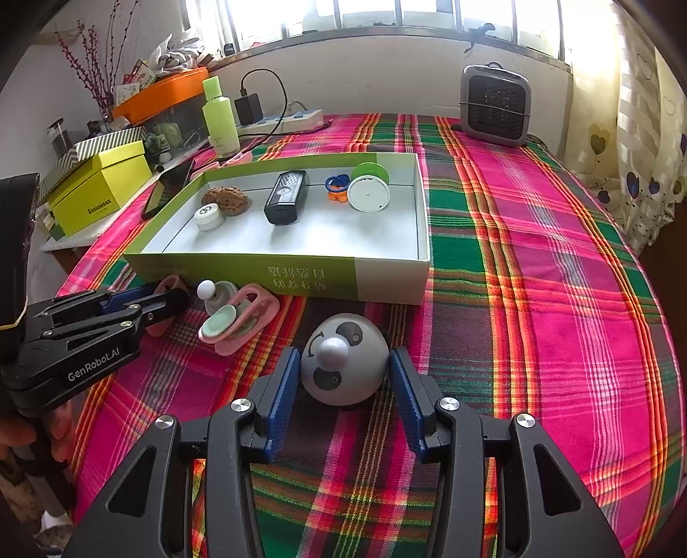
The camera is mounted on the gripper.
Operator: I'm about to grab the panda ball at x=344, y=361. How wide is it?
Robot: 3.9 cm
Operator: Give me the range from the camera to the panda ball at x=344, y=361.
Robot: 11.1 cm
